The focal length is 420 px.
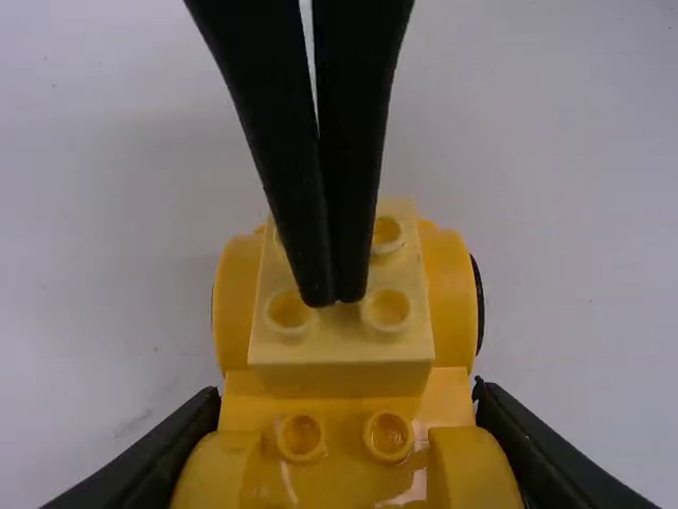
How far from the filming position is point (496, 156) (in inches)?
6.00

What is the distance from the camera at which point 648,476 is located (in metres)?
0.09

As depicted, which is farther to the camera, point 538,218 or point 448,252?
point 538,218

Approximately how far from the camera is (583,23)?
8.13 inches

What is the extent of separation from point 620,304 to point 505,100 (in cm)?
9.7

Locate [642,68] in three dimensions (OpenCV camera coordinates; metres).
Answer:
(0.132, -0.085, 0.184)

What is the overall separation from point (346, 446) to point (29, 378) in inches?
3.53

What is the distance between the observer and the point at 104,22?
21.4 centimetres

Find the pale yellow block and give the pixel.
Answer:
(341,345)

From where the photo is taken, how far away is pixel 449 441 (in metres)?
0.07

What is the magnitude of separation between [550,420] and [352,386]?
0.181 ft

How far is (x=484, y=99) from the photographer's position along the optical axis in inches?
6.77

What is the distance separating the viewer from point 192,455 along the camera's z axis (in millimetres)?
63

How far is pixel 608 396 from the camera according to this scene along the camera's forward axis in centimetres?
10.3

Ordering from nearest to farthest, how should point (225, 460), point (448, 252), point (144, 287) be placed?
point (225, 460)
point (448, 252)
point (144, 287)

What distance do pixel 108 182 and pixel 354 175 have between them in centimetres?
12.5

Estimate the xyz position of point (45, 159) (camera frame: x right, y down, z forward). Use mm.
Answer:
(-115, -38, 156)

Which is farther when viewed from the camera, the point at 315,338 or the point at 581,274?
the point at 581,274
